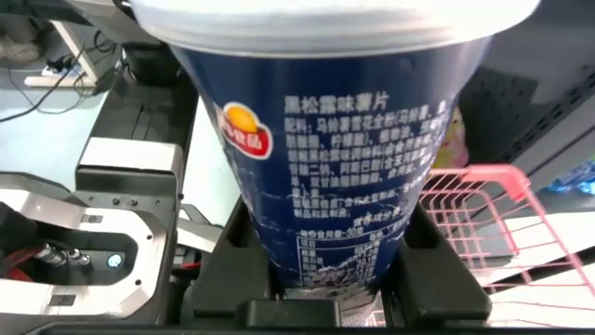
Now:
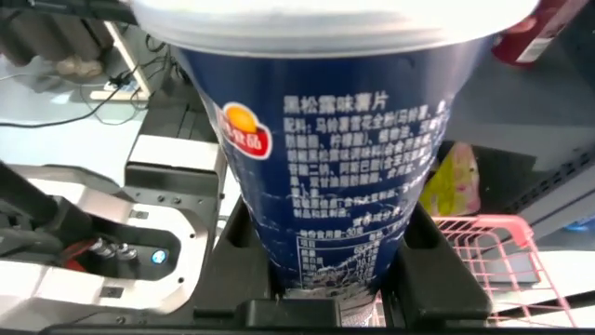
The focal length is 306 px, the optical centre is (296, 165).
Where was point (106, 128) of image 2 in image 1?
[47, 120]
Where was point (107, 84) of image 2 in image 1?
[45, 69]
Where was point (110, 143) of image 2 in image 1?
[49, 134]
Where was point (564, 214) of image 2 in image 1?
[559, 162]
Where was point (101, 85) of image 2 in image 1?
[39, 70]
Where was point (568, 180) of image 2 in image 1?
[572, 110]
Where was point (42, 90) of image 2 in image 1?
out of view
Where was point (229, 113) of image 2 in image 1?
on the gripper
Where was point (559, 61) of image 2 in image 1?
out of view
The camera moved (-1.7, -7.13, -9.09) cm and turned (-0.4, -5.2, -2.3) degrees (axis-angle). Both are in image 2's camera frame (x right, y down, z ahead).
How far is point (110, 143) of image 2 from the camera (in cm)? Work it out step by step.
Same point in image 1: (49, 134)
Lens distortion: small
With the camera's turn undone = (49, 134) rotated by (0.4, 5.2, 2.3) degrees = (93, 125)
Disparity in y = 125 - 143 = -18 px
Pixels from centre = 125 - 165 = -40 px
Depth = (focal length * move down - pixels from centre * move ahead) / disparity = (306 * (-7.13) - (-40) * (-9.09)) / (-18) = (-2181.78 - 363.6) / (-18) = -2545.38 / (-18) = 141.4 cm
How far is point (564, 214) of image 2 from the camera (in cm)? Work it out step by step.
Same point in image 1: (559, 162)
Lens distortion: small
With the camera's turn undone = (559, 162) rotated by (0.4, 5.2, 2.3) degrees = (611, 172)
Disparity in x = 611 - 564 = 47 px
Pixels from centre = 611 - 296 = 315 px
Depth = (focal length * move right - pixels from centre * move ahead) / disparity = (306 * (-1.7) - 315 * (-9.09)) / 47 = (-520.2 - (-2863.35)) / 47 = 2343.15 / 47 = 49.9 cm
